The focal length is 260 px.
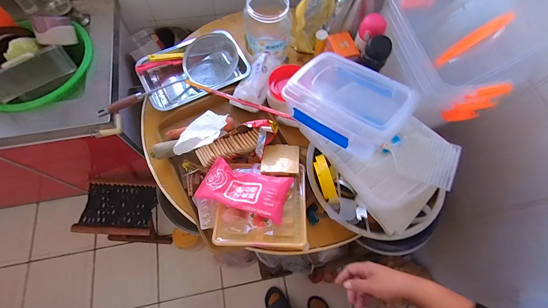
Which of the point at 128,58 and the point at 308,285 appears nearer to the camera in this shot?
the point at 128,58

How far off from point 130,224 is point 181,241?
22.9 centimetres

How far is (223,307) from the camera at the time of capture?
126.4 centimetres

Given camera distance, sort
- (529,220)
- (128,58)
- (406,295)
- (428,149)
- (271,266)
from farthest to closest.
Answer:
1. (271,266)
2. (128,58)
3. (529,220)
4. (428,149)
5. (406,295)

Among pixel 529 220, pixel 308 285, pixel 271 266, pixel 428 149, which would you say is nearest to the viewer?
pixel 428 149

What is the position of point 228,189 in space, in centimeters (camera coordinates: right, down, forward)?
(-10.7, 8.4, 60.2)

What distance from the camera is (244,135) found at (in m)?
0.678

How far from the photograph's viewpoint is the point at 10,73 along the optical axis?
0.747 metres

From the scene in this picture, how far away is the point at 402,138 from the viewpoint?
23.91 inches

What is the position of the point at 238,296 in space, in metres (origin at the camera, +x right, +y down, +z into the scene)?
(-0.175, 0.706, 1.274)

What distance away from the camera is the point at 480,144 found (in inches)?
28.84

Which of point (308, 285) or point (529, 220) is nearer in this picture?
point (529, 220)

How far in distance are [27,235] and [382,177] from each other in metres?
1.766

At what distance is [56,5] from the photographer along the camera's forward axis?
91.7 centimetres

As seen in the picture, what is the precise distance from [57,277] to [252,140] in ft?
4.444

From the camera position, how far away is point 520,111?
23.92 inches

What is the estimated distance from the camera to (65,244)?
146.5 centimetres

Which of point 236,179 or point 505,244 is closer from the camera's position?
point 236,179

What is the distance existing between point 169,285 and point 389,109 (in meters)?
1.292

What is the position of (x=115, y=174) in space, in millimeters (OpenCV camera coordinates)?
(-826, 107, 1345)

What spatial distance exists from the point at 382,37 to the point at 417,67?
12.6cm

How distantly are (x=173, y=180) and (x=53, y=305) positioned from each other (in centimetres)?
119.0

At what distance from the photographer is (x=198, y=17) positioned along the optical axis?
1114 millimetres
